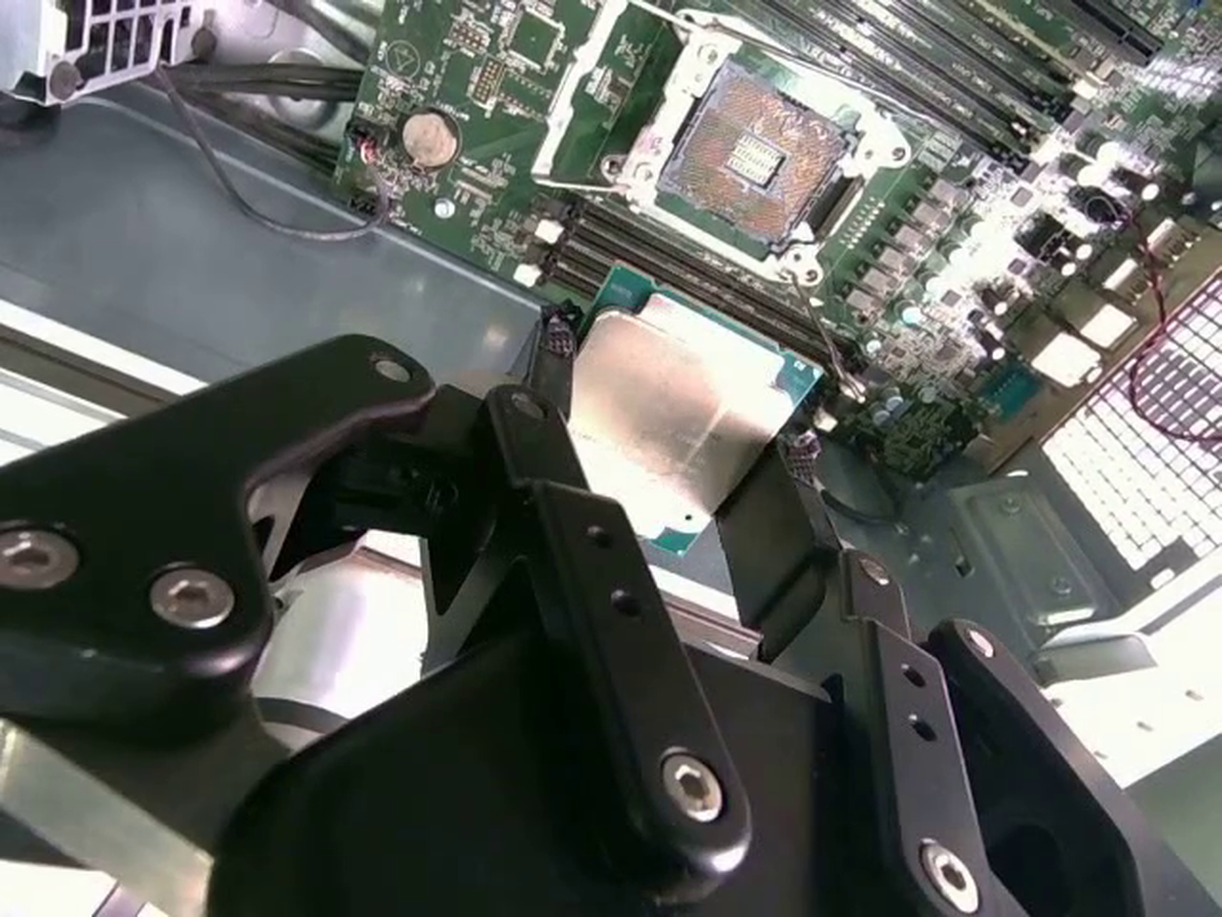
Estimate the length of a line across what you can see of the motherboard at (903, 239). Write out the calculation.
True size ~ 30.2 cm
Opposite edges: (424, 239), (1196, 239)
Apparent size = 1196 - 424 = 772 px
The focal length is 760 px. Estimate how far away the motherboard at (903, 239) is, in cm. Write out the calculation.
Depth = focal length * true size / apparent size = 760 * 30.2 / 772 = 29.7 cm
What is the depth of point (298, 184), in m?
0.297
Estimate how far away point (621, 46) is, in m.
0.269
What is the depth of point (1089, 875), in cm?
8.6
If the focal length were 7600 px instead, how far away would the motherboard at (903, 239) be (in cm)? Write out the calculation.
Depth = focal length * true size / apparent size = 7600 * 30.2 / 772 = 297.3 cm
